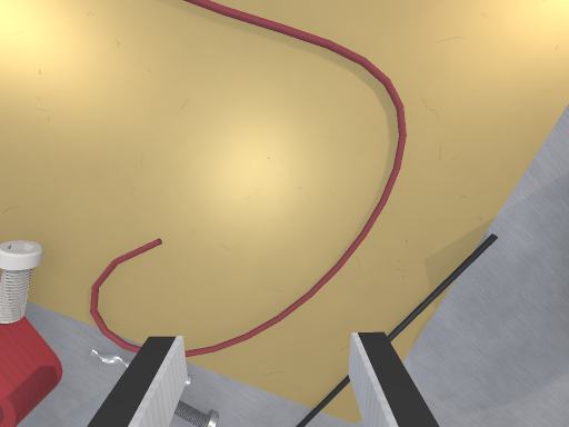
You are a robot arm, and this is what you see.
<question>what is distance of point (370, 301) to the camera
In inches, please. Format: JSON</question>
<answer>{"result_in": 6.3}</answer>
<question>what is distance of the bolt at (197, 415) to the camera
In inches, please. Format: JSON</question>
<answer>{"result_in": 6.5}</answer>
<question>what is distance of point (12, 405) to the camera
In inches, please. Format: JSON</question>
<answer>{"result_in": 5.4}</answer>
<question>what is distance of point (157, 132) to the camera
In inches, please. Format: JSON</question>
<answer>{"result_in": 5.4}</answer>
<question>what is distance of point (452, 63) to the camera
In inches, please. Format: JSON</question>
<answer>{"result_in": 5.2}</answer>
<question>what is distance of point (403, 323) to the camera
In inches, please. Format: JSON</question>
<answer>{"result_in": 6.3}</answer>
<question>How far is the bolt at (197, 415) to point (12, 405)? In inches, please. Format: JSON</question>
<answer>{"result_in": 3.9}</answer>
<question>Seen from the camera, which is farther off, point (281, 414) or point (557, 197)? Format: JSON</question>
<answer>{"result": "point (281, 414)"}</answer>
